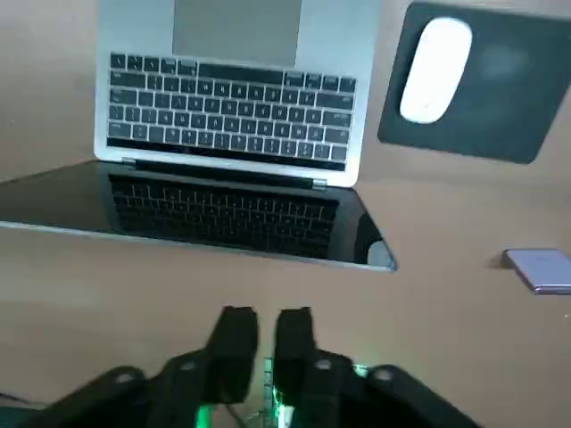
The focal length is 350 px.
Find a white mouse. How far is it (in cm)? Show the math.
Location: (434, 70)
Edge pixels: (412, 63), (461, 78)
Apparent span = sqrt((461 - 412)**2 + (78 - 63)**2) = 51 px
Actual span ~ 6.0 cm
Distance from the camera = focal length * actual span / apparent span = 350 * 6.0 / 51 = 41.2 cm
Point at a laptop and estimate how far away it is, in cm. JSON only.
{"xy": [233, 107], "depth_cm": 39.1}
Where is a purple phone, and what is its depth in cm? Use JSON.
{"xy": [542, 270], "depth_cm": 47.6}
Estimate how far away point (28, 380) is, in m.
0.75
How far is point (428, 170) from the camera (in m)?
0.47
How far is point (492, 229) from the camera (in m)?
0.50
